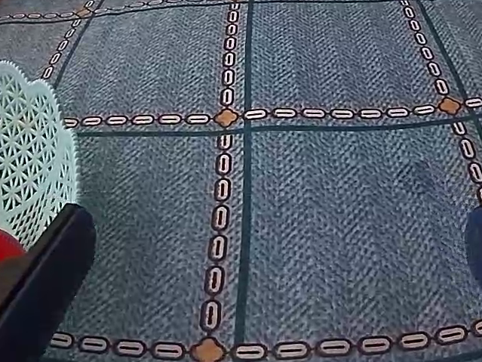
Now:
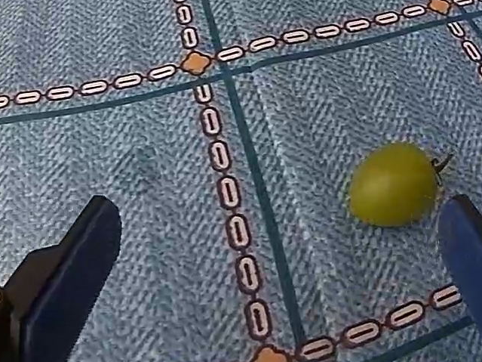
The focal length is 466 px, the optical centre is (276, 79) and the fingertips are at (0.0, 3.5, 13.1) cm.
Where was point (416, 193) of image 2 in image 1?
out of view
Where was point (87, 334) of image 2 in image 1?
[386, 292]
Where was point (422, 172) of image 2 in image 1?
out of view
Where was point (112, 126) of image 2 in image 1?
[391, 144]
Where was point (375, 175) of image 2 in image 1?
out of view
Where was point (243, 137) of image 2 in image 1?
out of view
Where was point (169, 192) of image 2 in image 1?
[442, 195]
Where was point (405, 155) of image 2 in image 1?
out of view
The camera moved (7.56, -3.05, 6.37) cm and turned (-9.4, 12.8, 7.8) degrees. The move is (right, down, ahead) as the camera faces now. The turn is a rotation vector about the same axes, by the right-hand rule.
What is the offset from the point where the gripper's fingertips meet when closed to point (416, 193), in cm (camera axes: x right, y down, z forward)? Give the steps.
Match in image 1: out of view, so can't triangulate
Depth by eye ≈ 14.4 cm
Right of the camera ≈ 4.6 cm
Down from the camera ≈ 3.7 cm
From the fingertips = (right, down, depth) - fingertips = (4.6, 3.7, 14.4) - (0.0, 3.5, 13.1) = (4.6, 0.2, 1.3) cm
Would closing now pinch that exact spot? maybe
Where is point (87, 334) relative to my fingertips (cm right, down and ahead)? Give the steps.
Match in image 1: (386, 292)
Lens distortion: too large to triangulate
Depth by eye ≈ 12.7 cm
Right of the camera ≈ -6.2 cm
Down from the camera ≈ 8.3 cm
From the fingertips = (right, down, depth) - fingertips = (-6.2, 8.3, 12.7) - (0.0, 3.5, 13.1) = (-6.2, 4.8, -0.4) cm
Would closing now pinch that exact spot? no
